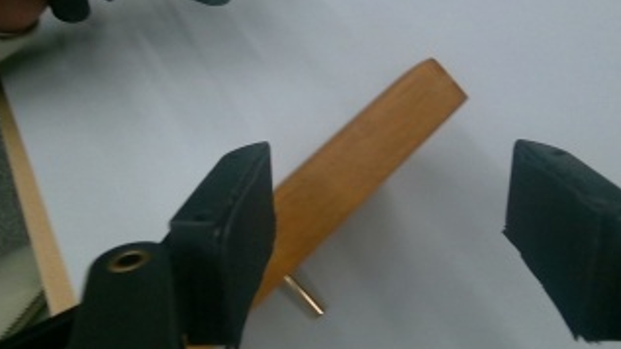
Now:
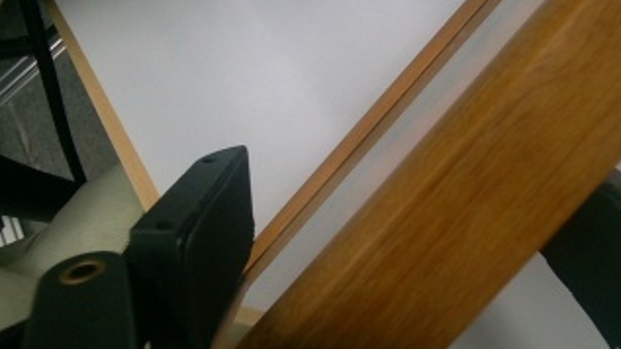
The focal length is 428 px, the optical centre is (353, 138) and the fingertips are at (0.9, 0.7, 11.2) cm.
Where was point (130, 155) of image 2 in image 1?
[44, 236]
